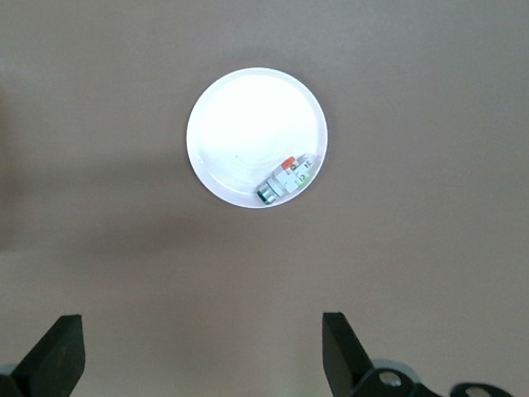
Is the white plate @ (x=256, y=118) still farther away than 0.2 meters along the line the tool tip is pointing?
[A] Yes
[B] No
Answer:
[A]
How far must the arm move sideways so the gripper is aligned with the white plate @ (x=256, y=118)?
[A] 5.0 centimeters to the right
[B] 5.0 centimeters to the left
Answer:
[A]
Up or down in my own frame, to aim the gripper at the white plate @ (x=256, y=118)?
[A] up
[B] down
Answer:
[A]
